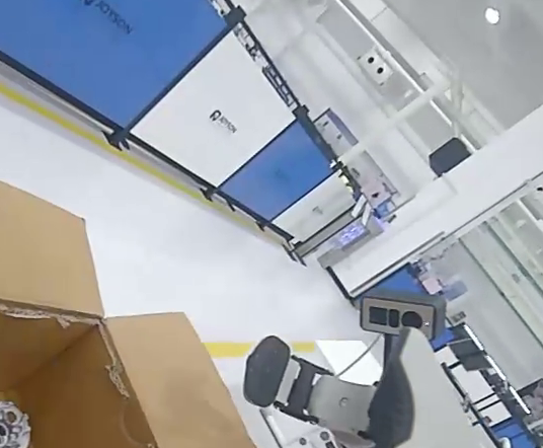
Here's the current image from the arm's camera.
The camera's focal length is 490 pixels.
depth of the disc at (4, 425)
Roughly 39.3 cm.
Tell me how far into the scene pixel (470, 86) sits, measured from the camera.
Roughly 838.7 cm.
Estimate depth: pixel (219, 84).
Roughly 351.5 cm.
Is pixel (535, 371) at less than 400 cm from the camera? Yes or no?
No.
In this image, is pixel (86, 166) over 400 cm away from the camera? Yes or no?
No.
